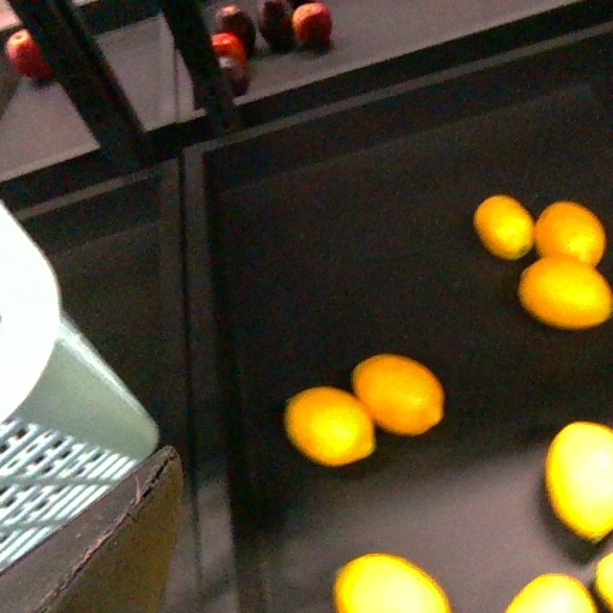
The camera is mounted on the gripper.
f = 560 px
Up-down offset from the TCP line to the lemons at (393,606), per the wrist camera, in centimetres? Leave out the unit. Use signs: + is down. +27.1
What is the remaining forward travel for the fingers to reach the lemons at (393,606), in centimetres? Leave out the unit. 16.2
